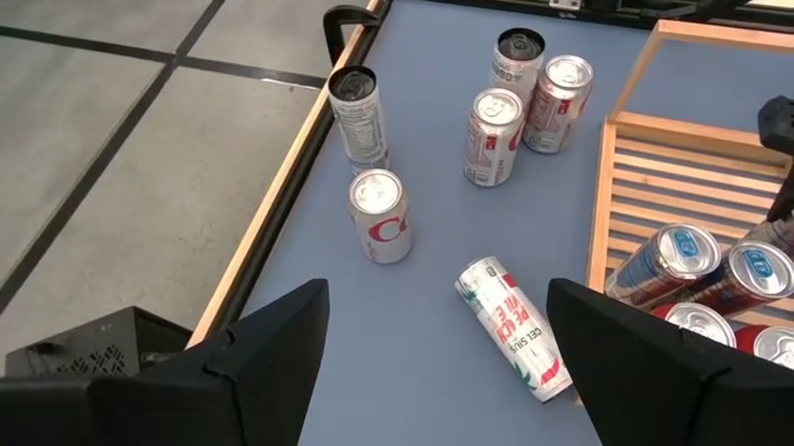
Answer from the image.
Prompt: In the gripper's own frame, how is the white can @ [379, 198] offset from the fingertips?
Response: 0.034 m left; 0.060 m down; 0.306 m forward

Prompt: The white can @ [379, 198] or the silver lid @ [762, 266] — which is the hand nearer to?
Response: the white can

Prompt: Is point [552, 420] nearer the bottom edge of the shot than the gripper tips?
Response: yes

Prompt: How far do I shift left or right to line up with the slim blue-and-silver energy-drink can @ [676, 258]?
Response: 0.234 m right

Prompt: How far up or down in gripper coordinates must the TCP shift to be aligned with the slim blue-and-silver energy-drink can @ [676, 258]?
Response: 0.091 m down

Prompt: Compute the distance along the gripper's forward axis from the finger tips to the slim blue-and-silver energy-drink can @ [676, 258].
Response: about 0.227 m

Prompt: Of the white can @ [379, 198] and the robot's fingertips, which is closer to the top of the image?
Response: the white can @ [379, 198]

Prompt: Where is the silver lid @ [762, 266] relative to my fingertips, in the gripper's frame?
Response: 0.301 m right; 0.094 m down; 0.215 m forward

